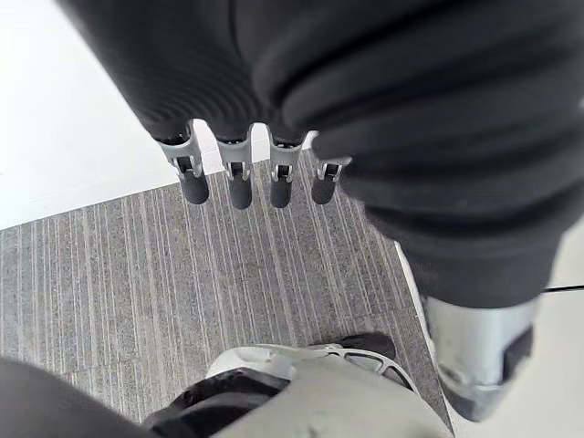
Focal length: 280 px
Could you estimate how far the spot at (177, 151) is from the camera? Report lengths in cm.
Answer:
The distance from the camera to the spot at (177, 151) comes out to 12.3 centimeters.
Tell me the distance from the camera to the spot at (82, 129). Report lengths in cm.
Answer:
The distance from the camera to the spot at (82, 129) is 51.0 centimeters.
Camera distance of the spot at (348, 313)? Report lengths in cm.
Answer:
The spot at (348, 313) sits 57.5 centimeters from the camera.
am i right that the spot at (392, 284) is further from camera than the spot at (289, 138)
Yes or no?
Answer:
Yes
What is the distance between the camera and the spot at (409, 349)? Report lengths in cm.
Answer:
Seen from the camera, the spot at (409, 349) lies at a depth of 55.2 centimeters.
